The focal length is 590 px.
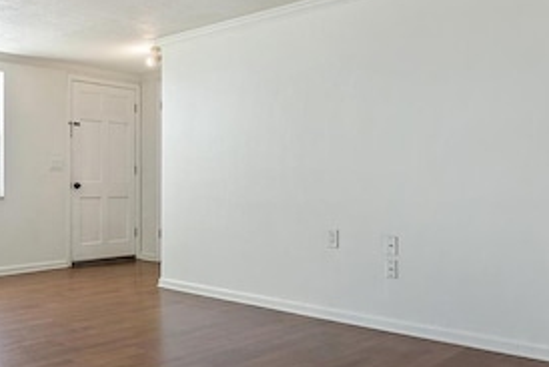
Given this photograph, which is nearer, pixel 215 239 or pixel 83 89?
pixel 215 239

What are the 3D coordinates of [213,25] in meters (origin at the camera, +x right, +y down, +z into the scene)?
(-0.56, -1.37, 5.09)

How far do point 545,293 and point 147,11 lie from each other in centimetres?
328

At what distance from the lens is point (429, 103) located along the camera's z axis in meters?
4.08

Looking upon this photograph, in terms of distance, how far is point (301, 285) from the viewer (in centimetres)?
464

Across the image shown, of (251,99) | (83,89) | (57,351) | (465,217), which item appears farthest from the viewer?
(83,89)

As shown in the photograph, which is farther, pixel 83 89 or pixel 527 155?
pixel 83 89

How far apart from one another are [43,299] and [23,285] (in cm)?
75

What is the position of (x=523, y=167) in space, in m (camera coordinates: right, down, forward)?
(1.37, -0.09, 3.76)

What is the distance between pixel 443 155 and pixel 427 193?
0.26m

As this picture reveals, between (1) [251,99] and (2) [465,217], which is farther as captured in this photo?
(1) [251,99]

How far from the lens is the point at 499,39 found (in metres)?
3.83

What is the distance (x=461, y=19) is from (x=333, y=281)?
6.37 feet

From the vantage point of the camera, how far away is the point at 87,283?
18.3 ft

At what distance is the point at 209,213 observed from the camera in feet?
17.1

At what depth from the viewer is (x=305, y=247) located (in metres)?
4.62

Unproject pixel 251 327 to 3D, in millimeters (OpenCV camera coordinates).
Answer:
(-189, 995, 4128)

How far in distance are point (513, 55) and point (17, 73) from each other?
472 cm

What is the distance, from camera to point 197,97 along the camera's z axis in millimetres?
5281

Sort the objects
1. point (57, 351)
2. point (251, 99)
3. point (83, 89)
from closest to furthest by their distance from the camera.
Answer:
point (57, 351)
point (251, 99)
point (83, 89)

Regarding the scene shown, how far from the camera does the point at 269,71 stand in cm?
481

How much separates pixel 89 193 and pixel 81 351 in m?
3.81

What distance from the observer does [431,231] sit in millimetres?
4072
